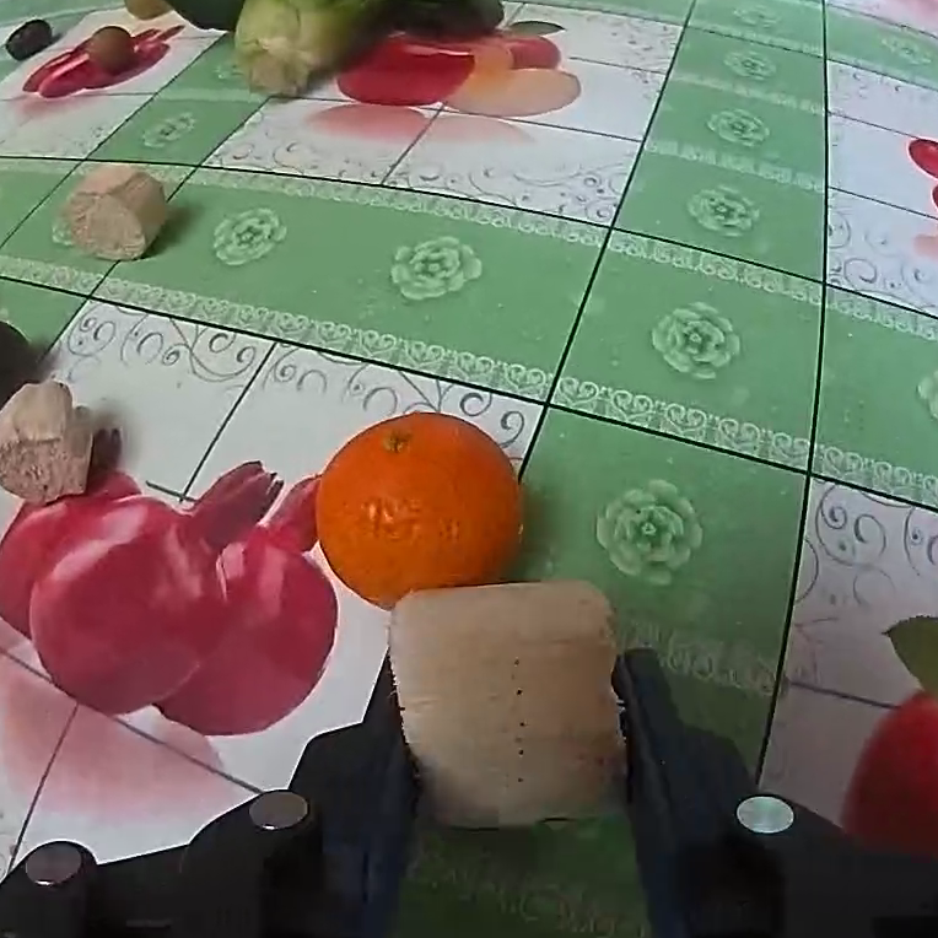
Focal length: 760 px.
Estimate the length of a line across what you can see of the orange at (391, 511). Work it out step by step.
Real span: about 3.6 cm
Edges: (317, 530), (520, 481)
Span in pixels = sqrt((520 - 317)^2 + (530 - 481)^2) = 209 px
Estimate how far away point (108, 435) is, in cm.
16.2
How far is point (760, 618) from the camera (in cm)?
13.5
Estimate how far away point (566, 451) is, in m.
0.155
